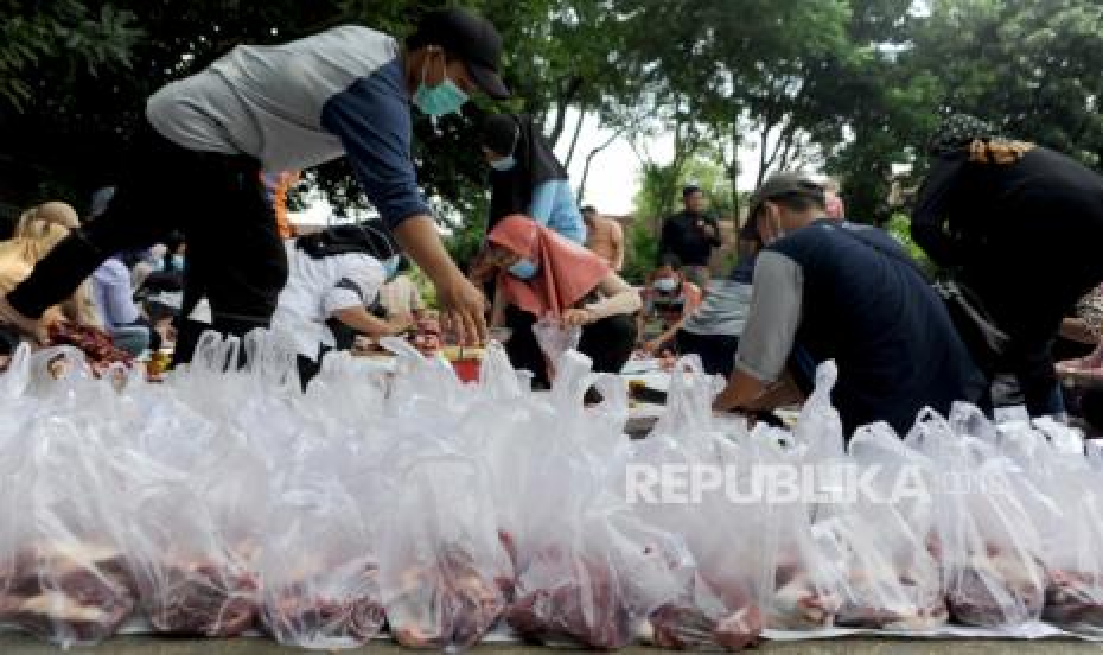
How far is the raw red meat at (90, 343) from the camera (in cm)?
437.5
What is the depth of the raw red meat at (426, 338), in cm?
628.3
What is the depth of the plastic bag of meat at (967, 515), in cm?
179.1
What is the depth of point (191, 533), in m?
1.680
